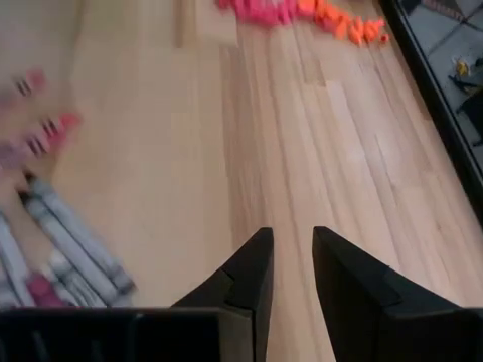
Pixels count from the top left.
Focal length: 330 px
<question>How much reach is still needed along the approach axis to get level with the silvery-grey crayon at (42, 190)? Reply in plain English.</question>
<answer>Approximately 0.076 m.</answer>
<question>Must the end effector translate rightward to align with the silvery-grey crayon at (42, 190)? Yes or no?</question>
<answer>no</answer>
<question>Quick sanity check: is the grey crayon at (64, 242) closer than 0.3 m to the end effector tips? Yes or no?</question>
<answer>yes</answer>
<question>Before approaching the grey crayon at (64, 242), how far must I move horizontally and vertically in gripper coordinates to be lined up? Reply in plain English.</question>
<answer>Go 0.119 m to the left and 0.036 m down.</answer>
